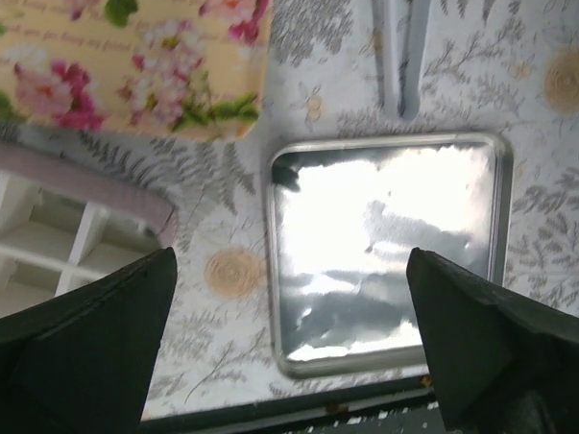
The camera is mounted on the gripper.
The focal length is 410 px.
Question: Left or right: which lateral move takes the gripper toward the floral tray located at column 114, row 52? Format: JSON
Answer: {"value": "left"}

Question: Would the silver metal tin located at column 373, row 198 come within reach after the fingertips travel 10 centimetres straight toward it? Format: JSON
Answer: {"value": false}

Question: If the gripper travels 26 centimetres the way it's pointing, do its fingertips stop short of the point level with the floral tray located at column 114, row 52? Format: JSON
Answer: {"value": false}

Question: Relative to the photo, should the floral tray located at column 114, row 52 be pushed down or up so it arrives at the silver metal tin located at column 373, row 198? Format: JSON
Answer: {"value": "down"}

